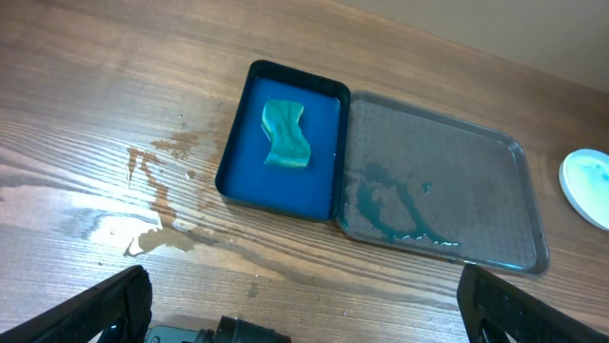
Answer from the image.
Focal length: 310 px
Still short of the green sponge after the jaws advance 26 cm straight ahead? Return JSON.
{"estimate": true}
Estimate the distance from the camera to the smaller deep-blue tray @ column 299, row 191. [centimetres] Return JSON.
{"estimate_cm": 49.0}
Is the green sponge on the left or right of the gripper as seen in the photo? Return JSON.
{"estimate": "left"}
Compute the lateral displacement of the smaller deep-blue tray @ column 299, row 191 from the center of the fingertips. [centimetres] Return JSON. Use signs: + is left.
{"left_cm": 0.9}
